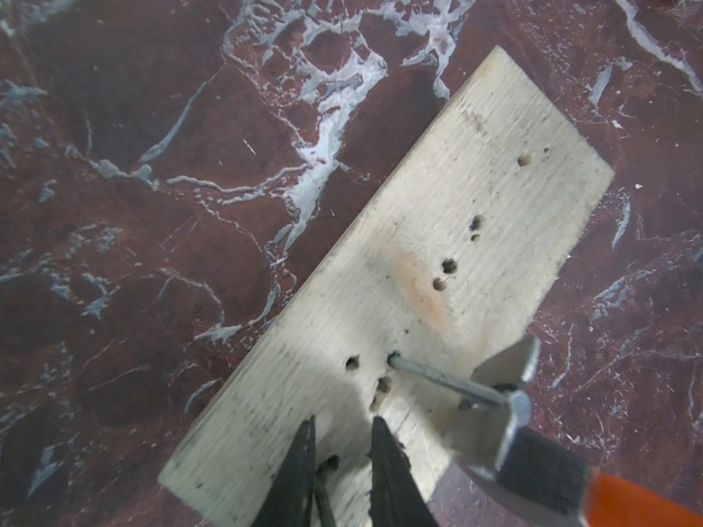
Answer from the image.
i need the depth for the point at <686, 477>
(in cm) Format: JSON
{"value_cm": 19}
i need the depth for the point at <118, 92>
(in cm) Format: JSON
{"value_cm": 13}
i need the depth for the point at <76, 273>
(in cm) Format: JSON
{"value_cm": 12}
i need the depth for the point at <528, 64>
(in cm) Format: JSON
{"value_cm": 19}
